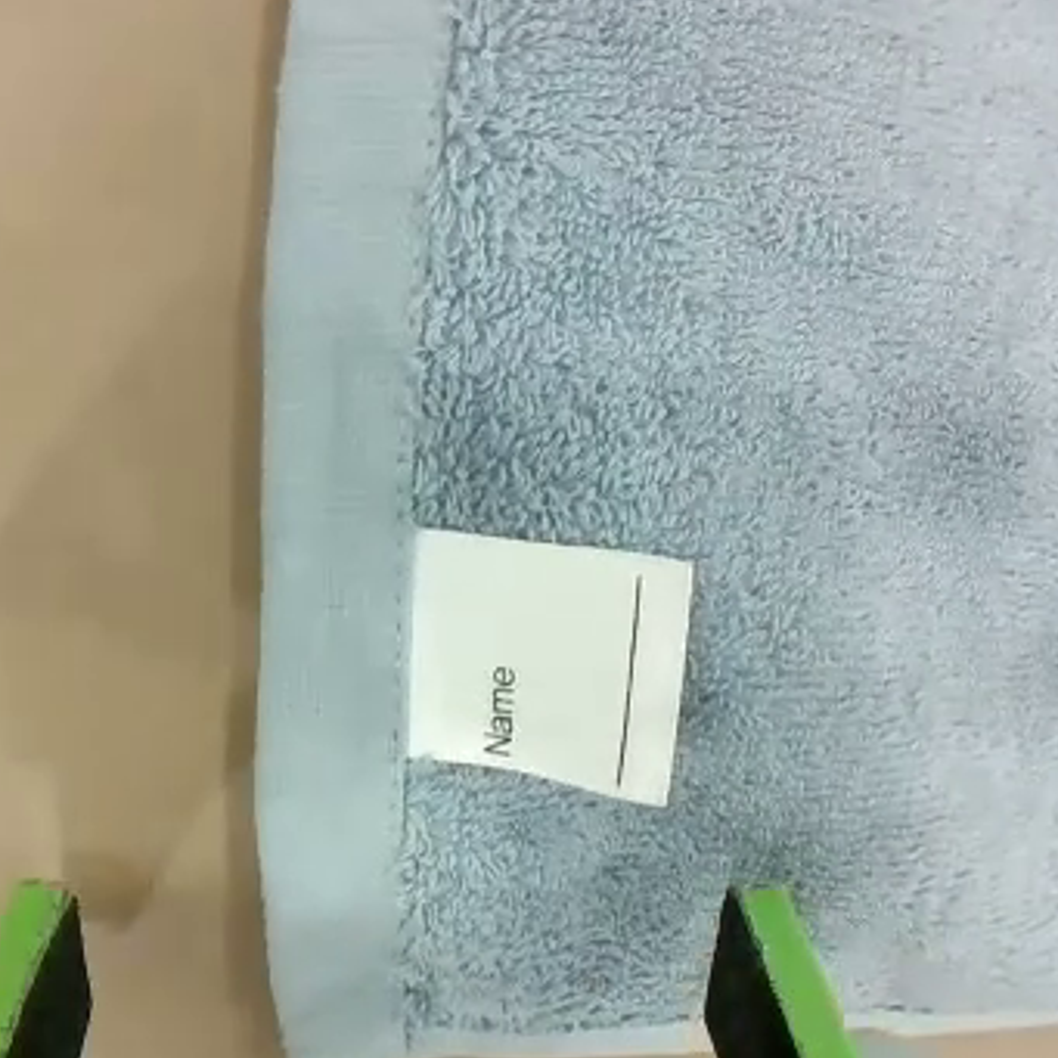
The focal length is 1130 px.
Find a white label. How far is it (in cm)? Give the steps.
Location: (550, 671)
Opposite edges: (411, 652), (679, 683)
Size in pixels = √((679 − 411)² + (683 − 652)²) = 270 px
Physical size ≈ 3.4 cm
Depth = focal length × physical size ÷ size in pixels = 1130 × 3.4 ÷ 270 = 14.2 cm
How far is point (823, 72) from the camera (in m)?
0.121
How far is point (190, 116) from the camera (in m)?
0.120
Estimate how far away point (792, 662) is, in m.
0.143
